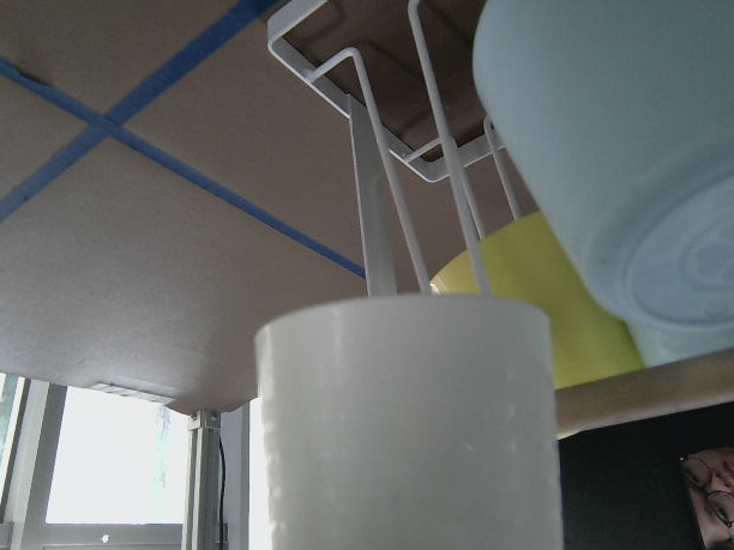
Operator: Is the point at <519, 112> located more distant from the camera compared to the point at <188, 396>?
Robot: No.
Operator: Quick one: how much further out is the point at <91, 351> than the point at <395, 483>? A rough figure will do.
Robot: 45 centimeters.
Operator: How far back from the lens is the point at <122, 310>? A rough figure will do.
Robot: 47 centimeters.
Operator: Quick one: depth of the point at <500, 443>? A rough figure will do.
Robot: 9 centimeters.
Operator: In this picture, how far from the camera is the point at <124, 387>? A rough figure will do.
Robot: 64 centimeters.
